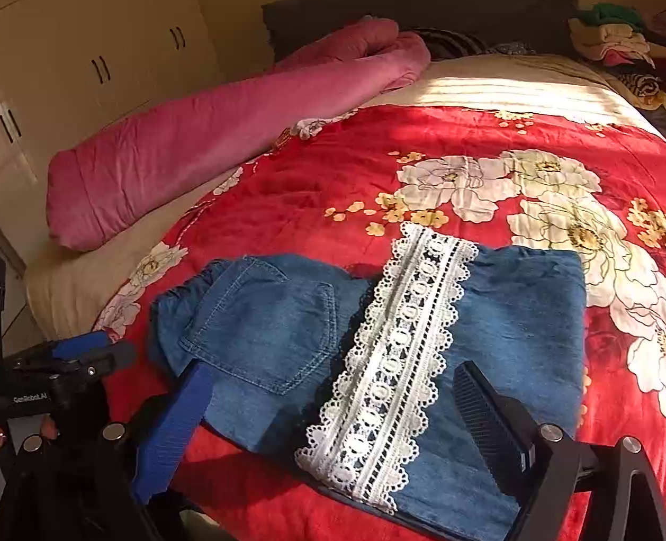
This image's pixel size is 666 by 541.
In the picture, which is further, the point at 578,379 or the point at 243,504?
the point at 243,504

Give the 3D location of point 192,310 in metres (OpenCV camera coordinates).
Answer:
(-0.115, 0.033, 0.249)

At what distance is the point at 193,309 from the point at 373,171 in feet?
1.045

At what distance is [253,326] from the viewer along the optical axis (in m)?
0.251

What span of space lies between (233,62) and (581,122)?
286.0 centimetres

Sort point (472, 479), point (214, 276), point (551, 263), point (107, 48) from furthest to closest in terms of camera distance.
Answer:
point (107, 48) > point (214, 276) > point (551, 263) > point (472, 479)

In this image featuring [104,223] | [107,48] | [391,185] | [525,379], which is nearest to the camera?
[525,379]

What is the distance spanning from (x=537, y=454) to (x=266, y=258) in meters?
0.258

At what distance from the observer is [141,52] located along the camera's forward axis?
5.812 feet

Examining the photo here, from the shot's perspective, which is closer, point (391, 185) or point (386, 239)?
point (386, 239)

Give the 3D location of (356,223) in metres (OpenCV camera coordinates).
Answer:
(0.027, -0.054, 0.371)

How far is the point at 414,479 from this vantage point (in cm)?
15.5

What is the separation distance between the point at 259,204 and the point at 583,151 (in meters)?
0.524

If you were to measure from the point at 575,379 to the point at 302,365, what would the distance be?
0.639ft

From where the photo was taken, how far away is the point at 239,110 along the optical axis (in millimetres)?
662

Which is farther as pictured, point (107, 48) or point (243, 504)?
point (107, 48)

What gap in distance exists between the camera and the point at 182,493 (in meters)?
0.209

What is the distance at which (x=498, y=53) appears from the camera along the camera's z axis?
1264mm

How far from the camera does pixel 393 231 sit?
0.346 m

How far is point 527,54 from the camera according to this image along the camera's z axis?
119.6cm

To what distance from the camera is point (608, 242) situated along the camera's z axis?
0.245 metres

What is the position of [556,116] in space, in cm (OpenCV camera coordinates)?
(45.6, -31.7, 49.4)

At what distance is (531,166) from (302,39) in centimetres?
217.5
